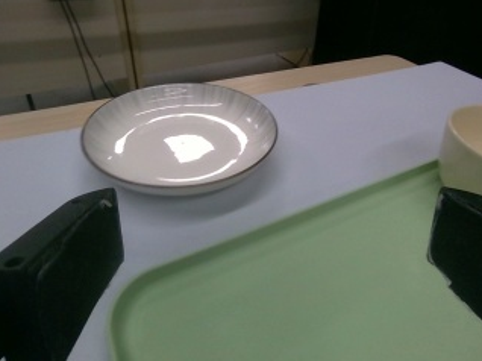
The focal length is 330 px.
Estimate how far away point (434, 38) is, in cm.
98.5
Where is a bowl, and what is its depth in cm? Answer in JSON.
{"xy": [178, 138], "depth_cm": 34.0}
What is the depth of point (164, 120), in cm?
35.8
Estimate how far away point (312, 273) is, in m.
0.23
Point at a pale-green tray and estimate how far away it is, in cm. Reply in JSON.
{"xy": [317, 288], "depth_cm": 21.9}
